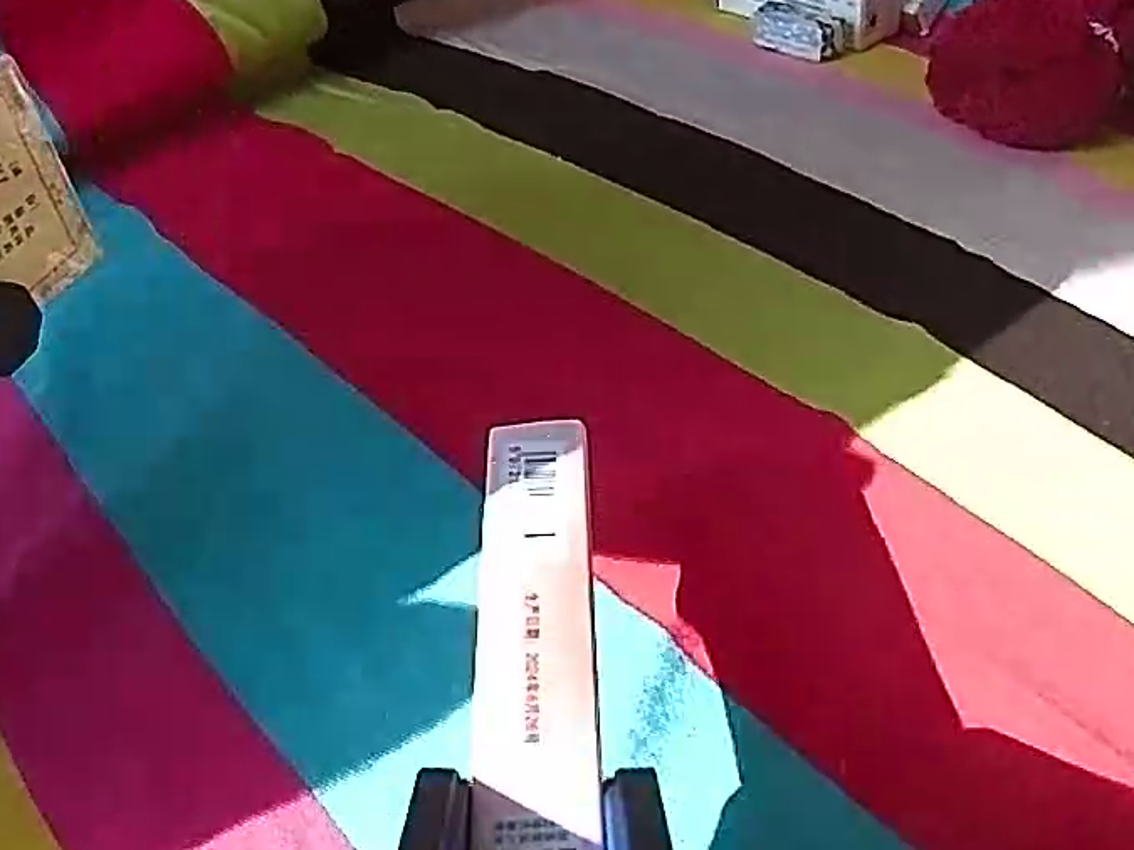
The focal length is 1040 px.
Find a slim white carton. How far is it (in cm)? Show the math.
Position in the image: (533, 724)
Edges: (472, 719), (598, 722)
Apparent size = √((598 − 472)² + (722 − 719)²) = 126 px
True size ≈ 1.6 cm
Distance = focal length × true size ÷ apparent size = 1040 × 1.6 ÷ 126 = 13.2 cm
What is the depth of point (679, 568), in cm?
19.7
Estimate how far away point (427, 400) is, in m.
0.235
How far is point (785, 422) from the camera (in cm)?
22.2
